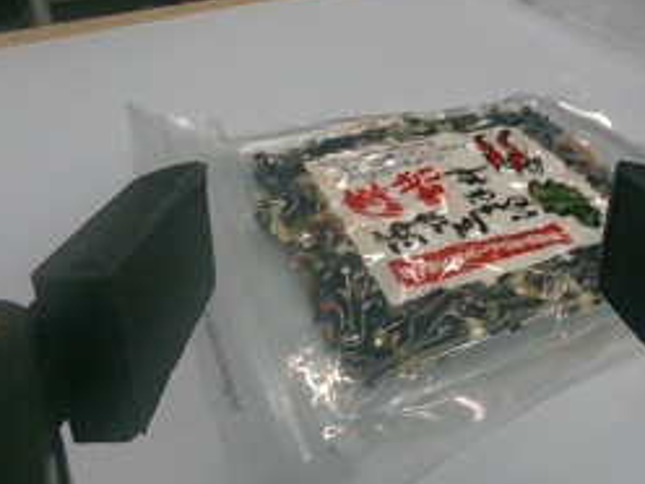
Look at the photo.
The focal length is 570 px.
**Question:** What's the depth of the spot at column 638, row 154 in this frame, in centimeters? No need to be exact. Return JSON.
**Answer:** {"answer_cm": 30}

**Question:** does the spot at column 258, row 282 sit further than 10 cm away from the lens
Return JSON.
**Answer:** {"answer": true}

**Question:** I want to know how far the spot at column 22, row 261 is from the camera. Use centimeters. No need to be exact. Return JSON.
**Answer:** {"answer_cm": 23}

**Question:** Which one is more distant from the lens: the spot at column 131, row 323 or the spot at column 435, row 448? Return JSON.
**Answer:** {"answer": "spot at column 435, row 448"}

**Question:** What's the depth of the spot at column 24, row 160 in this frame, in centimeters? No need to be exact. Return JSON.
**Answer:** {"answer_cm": 28}

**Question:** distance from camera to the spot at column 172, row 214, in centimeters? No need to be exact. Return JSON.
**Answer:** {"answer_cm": 9}

